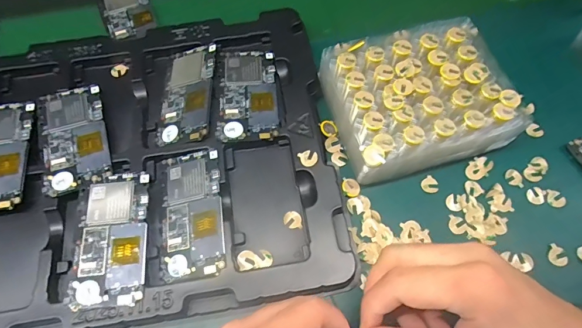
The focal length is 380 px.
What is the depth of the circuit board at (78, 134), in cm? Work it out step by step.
Endpoints: (59, 91), (75, 189)
Real span ≈ 10.5 cm
Span in pixels = sqrt((75 - 59)^2 + (189 - 91)^2) = 99 px
Distance = focal length * real span / span in pixels = 380 * 10.5 / 99 = 40.3 cm
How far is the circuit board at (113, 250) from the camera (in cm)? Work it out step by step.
Endpoints: (115, 174), (108, 307)
Real span ≈ 12.5 cm
Span in pixels = sqrt((115 - 108)^2 + (307 - 174)^2) = 133 px
Distance = focal length * real span / span in pixels = 380 * 12.5 / 133 = 35.7 cm
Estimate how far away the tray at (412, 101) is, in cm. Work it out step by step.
Endpoints: (333, 120), (503, 71)
Real span ≈ 18.7 cm
Span in pixels = sqrt((503 - 333)^2 + (120 - 71)^2) = 177 px
Distance = focal length * real span / span in pixels = 380 * 18.7 / 177 = 40.1 cm
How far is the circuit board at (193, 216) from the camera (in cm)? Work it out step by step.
Endpoints: (187, 155), (194, 277)
Real span ≈ 11.9 cm
Span in pixels = sqrt((194 - 187)^2 + (277 - 155)^2) = 122 px
Distance = focal length * real span / span in pixels = 380 * 11.9 / 122 = 37.1 cm
